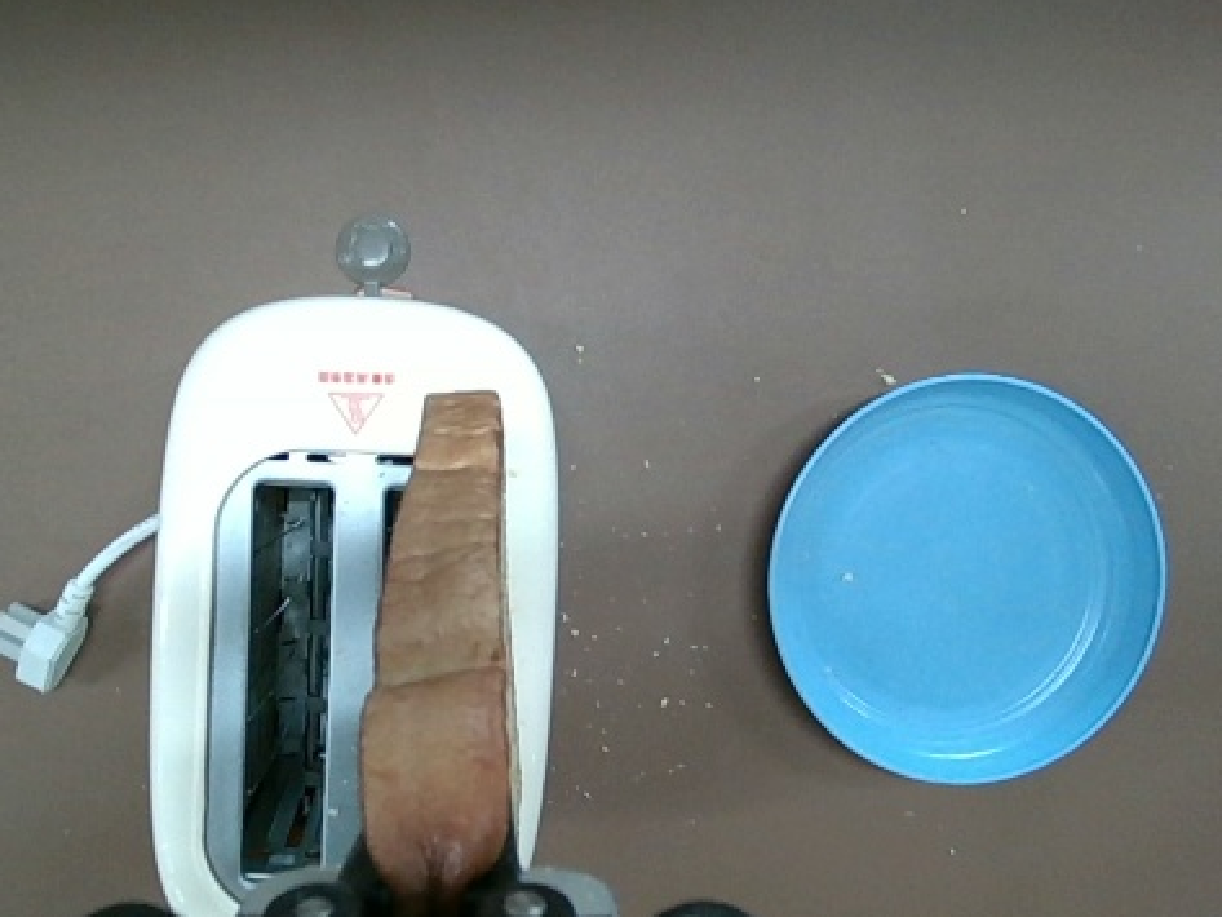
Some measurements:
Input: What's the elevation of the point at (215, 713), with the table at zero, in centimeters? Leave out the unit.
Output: 16.1
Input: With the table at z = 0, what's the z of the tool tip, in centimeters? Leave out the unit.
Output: 31.6
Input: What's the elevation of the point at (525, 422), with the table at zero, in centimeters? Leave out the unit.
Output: 15.9
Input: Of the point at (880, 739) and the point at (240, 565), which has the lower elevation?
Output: point at (880, 739)
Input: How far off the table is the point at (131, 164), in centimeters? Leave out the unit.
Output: 0.0
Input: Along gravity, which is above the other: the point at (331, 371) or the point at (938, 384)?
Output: point at (331, 371)
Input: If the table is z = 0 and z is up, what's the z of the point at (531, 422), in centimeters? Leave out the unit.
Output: 15.8
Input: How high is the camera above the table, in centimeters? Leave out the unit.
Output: 47.9
